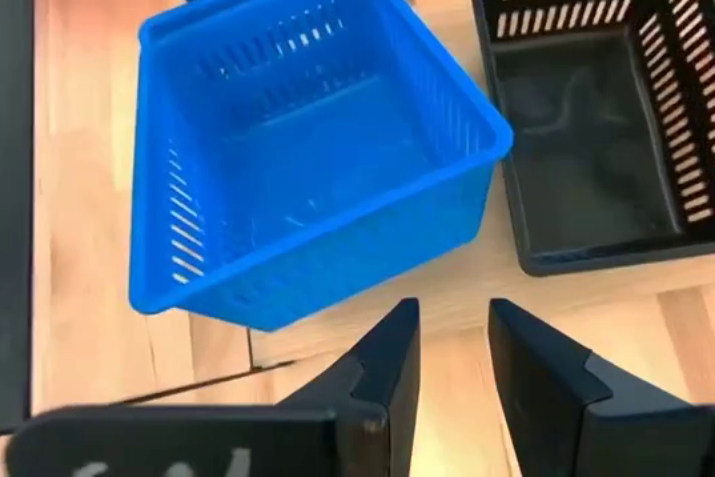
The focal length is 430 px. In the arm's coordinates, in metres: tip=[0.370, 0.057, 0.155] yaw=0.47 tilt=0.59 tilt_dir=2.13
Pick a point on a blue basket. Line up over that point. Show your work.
Blue basket: at (309, 157)
Going straight down, the gripper lands at: (454, 327)
Error right in the picture ≈ -0.082 m
Error up in the picture ≈ 0.097 m
Picture right, in the arm's axes = (cos(yaw), sin(yaw)) = (cos(0.47), sin(0.47)) = (0.892, 0.453)
Picture up, in the arm's axes = (-sin(yaw), cos(yaw)) = (-0.453, 0.892)
Move = error right · picture right + error up · picture up = -0.082 · (0.892, 0.453) + 0.097 · (-0.453, 0.892) = (-0.117, 0.049) m
Goal = tip + move = (0.370, 0.057) + (-0.117, 0.049) = (0.253, 0.106) m
Length of the move = √((-0.117)² + 0.049²) = 0.127 m
Already lined up (within 0.02 m)? 0.127 ≥ 0.02, so no
